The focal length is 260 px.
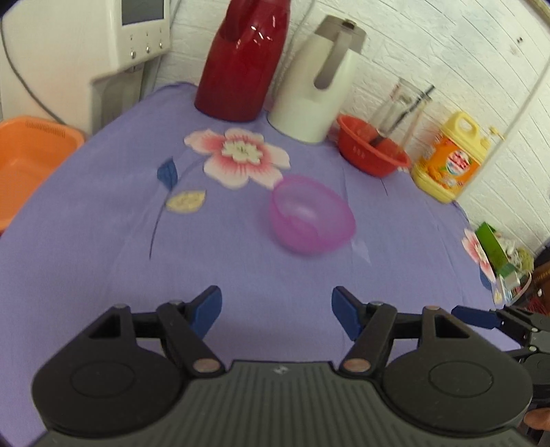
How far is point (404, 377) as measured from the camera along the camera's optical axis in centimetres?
5.1

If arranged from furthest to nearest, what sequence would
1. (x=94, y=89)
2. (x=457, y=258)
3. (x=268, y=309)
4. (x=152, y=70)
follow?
(x=152, y=70) > (x=457, y=258) > (x=94, y=89) > (x=268, y=309)

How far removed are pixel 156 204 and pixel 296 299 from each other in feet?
0.571

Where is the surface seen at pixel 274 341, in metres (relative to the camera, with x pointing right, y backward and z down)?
(-0.008, -0.202, 0.096)

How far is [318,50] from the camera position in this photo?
360mm

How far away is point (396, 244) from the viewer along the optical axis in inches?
14.61

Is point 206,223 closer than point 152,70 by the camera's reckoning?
Yes

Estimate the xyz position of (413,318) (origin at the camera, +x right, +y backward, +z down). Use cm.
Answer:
(5.2, -8.9, 3.6)

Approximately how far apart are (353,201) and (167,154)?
11.38 inches

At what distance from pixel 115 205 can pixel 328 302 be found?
242 mm

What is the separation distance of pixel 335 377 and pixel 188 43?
663 millimetres

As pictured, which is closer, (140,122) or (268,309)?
(268,309)

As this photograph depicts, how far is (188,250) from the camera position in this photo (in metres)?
0.227

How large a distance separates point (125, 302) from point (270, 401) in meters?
0.176

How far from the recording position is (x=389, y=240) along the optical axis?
0.370 metres

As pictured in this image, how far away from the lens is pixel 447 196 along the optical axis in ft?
1.914

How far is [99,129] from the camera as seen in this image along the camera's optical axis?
410mm

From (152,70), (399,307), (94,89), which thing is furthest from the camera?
(152,70)

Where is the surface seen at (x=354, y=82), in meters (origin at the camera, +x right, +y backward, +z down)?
(0.168, -0.521, -0.346)

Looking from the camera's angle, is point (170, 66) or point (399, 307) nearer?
point (399, 307)

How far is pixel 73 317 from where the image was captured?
14.0cm

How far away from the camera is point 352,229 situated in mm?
278

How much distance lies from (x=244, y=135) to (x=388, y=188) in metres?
0.309
